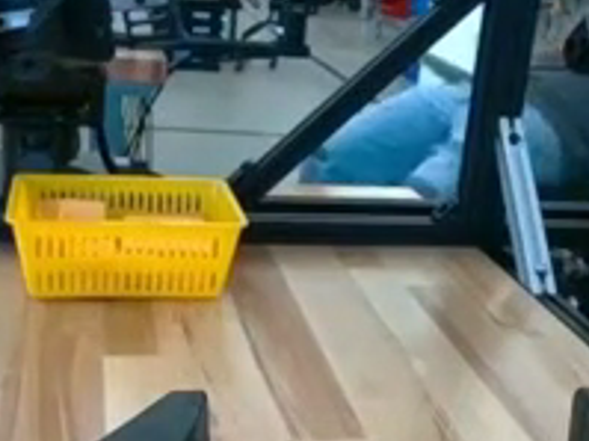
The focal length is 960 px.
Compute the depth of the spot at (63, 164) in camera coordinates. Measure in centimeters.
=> roughly 73.8 cm
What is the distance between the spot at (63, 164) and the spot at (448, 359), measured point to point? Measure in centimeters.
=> roughly 33.5 cm
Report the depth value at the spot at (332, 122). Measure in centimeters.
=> roughly 75.3 cm
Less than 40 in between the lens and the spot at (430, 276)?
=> yes
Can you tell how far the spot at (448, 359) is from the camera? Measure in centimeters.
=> roughly 58.9 cm
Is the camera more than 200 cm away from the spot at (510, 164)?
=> no
